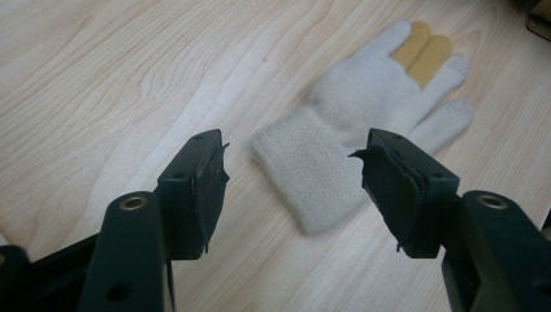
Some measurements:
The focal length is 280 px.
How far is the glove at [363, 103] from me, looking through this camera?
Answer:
18.6 centimeters
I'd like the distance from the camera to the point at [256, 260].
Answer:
17.1 centimeters
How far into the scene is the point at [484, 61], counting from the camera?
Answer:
24.7 centimeters
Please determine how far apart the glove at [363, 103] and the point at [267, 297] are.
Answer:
13.5 centimeters
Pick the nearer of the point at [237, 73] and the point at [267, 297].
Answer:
the point at [267, 297]
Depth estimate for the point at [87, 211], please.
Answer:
16.9 centimeters
